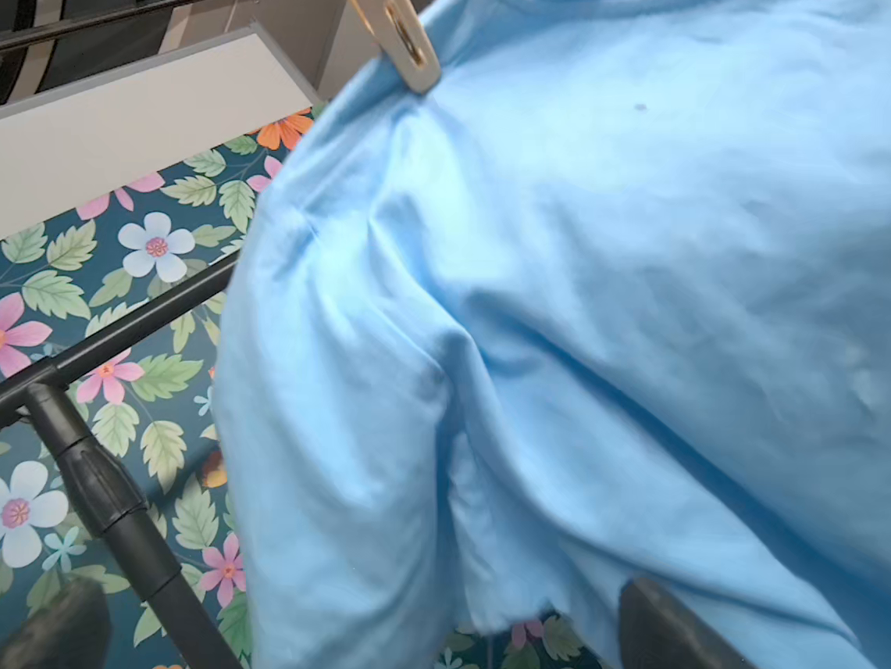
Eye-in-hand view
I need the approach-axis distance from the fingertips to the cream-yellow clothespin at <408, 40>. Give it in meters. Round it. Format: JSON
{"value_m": 0.15}
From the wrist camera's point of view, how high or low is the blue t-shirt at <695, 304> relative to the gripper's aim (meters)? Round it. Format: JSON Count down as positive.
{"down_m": -0.02}
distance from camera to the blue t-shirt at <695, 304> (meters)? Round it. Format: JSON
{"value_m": 0.15}
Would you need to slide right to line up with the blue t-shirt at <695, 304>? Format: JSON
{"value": true}
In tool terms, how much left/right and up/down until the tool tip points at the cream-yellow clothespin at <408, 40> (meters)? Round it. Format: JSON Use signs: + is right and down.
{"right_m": 0.01, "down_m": -0.08}
